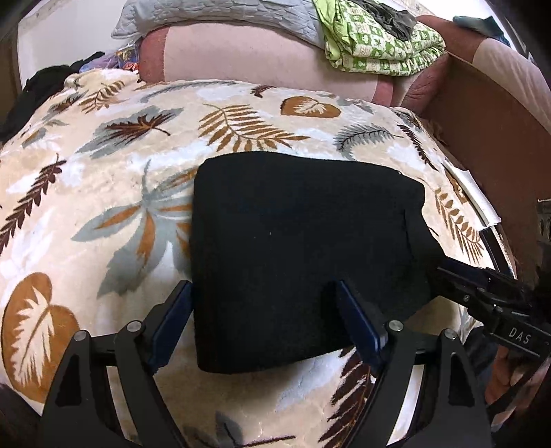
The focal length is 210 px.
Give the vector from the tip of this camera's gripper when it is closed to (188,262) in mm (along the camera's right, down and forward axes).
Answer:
(-56, -8, 18)

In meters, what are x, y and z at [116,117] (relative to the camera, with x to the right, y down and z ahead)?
(-0.251, -0.183, 0.260)

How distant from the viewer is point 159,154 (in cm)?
21.5

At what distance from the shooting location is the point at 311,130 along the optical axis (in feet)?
0.999

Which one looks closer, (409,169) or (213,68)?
(409,169)

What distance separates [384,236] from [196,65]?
1.861 feet

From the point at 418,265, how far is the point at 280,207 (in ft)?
0.380

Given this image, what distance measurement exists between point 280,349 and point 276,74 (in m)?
0.587

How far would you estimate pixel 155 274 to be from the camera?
13.7cm

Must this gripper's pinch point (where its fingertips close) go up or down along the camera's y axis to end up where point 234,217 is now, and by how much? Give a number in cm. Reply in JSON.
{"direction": "up", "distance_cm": 4.0}

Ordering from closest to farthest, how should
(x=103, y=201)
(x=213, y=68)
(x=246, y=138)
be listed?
(x=103, y=201) < (x=246, y=138) < (x=213, y=68)

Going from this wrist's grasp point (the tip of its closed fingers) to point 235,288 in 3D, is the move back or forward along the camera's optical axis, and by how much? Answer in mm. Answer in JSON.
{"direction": "back", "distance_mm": 25}

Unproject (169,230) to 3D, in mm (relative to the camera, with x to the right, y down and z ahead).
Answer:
(-78, 4, 162)

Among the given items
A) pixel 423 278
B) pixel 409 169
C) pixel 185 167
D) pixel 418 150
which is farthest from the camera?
pixel 418 150

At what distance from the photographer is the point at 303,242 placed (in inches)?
5.00

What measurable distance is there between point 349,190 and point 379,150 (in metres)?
0.231

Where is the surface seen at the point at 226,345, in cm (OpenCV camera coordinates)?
(-1.9, 5.9, 9.1)

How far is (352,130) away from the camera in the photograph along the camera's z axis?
0.337 meters

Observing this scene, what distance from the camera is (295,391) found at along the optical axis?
0.340 feet

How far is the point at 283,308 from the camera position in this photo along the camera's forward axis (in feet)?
0.338

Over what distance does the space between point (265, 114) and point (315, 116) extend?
3.87 inches

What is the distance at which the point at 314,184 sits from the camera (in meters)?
0.150

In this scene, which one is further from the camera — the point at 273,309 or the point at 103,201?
the point at 103,201

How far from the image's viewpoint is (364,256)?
5.08 inches

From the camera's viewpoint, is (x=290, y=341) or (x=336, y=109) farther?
(x=336, y=109)

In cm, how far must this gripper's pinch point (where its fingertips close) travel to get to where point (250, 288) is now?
2.6

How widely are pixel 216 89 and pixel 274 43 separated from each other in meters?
0.231
